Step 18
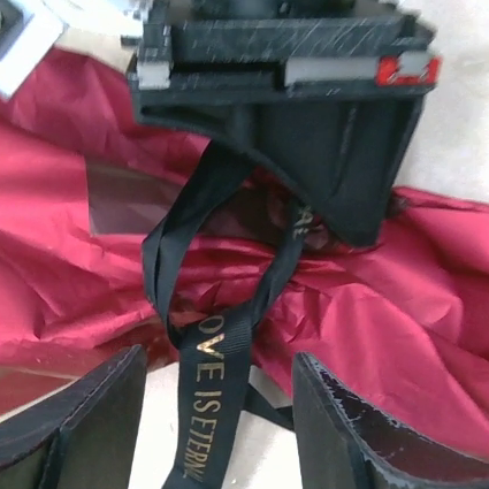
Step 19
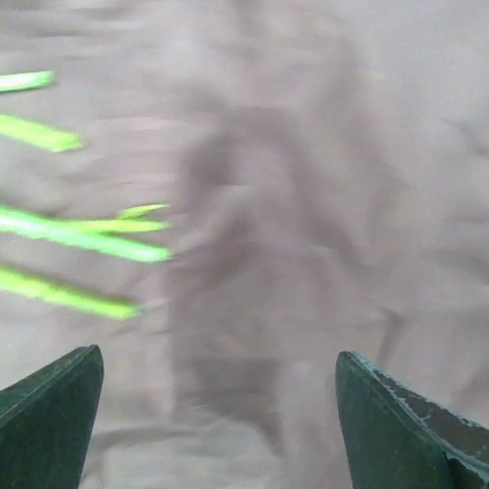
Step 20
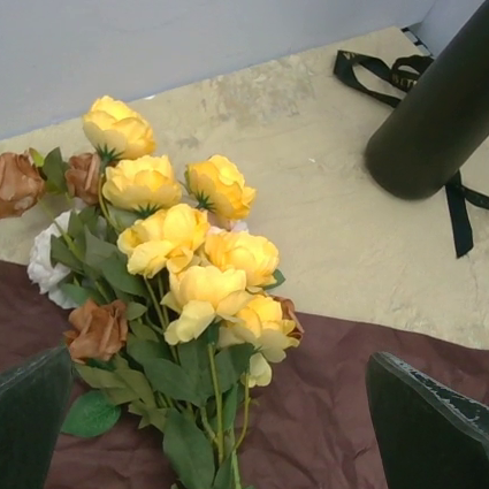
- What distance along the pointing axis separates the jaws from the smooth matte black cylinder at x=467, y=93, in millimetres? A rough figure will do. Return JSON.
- {"answer_mm": 336}
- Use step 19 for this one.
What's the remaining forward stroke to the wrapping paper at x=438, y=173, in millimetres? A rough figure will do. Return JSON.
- {"answer_mm": 70}
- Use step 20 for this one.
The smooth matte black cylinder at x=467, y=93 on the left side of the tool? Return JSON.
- {"answer": false}
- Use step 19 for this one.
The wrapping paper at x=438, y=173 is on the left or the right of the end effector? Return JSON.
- {"answer": "right"}
